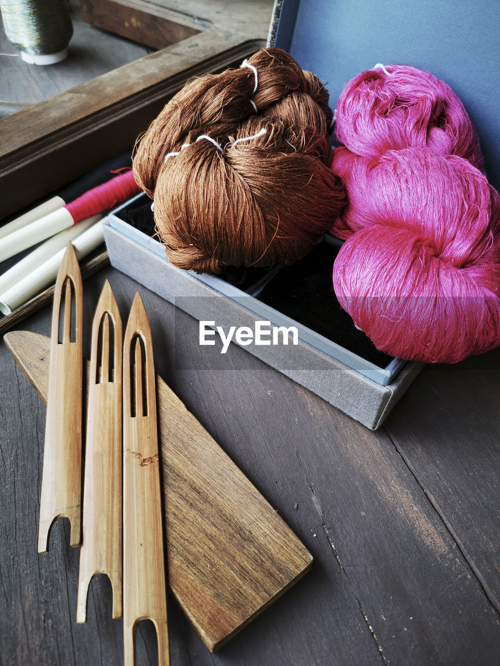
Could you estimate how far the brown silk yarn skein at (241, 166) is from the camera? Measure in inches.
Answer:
16.0 in
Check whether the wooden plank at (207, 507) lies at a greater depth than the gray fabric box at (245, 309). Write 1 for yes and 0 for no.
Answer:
0
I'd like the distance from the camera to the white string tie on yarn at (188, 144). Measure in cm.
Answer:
41.8 cm
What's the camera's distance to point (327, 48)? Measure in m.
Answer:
0.564 m
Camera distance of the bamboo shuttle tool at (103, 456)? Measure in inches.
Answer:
15.2 in
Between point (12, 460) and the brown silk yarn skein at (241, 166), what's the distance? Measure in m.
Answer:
0.231 m
